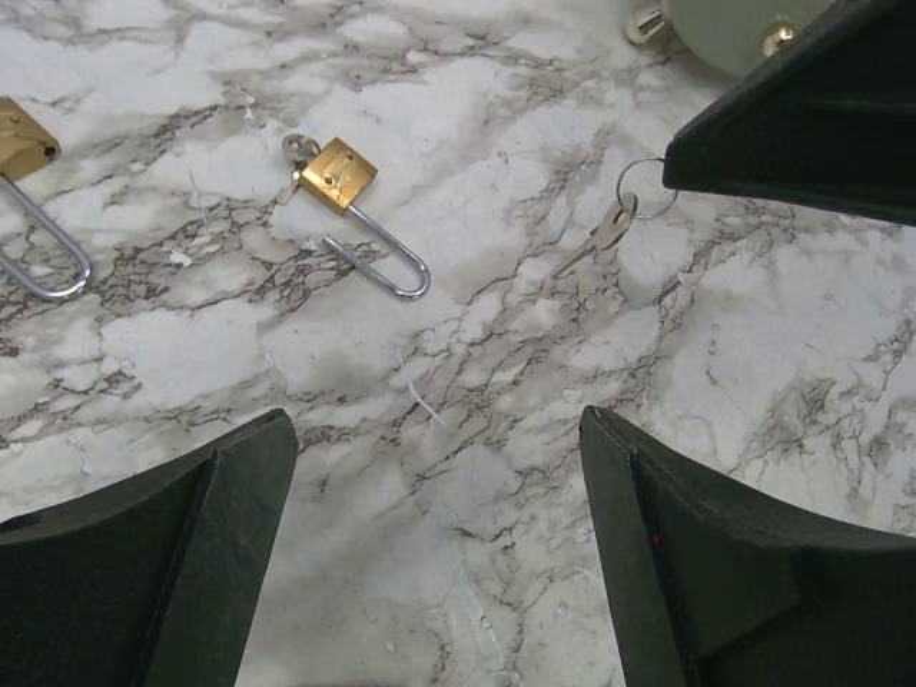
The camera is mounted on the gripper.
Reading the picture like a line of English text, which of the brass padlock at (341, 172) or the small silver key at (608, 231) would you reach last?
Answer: The small silver key.
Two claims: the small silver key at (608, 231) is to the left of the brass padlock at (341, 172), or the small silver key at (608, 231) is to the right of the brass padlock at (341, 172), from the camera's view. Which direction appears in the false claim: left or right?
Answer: Left.
